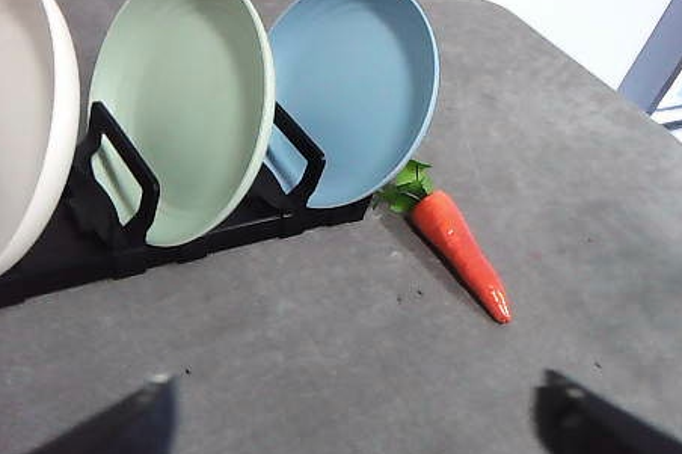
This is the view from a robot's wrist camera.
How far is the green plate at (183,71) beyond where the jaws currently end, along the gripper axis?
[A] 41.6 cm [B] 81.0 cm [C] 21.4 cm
A
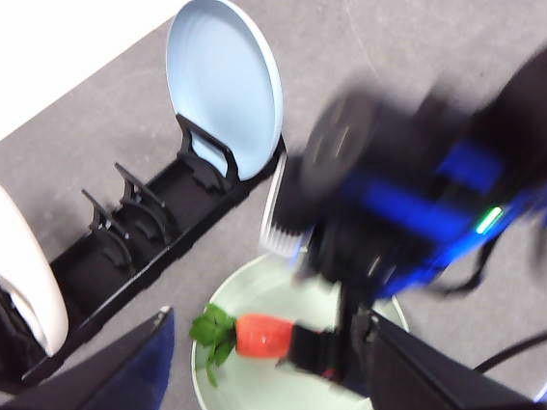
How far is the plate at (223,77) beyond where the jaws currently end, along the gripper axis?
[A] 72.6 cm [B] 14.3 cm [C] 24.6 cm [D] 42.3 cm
D
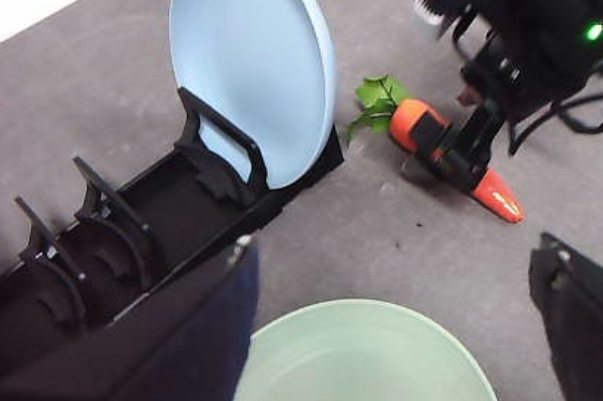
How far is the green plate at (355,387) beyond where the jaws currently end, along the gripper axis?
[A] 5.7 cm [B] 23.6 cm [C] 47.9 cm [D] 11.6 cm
B
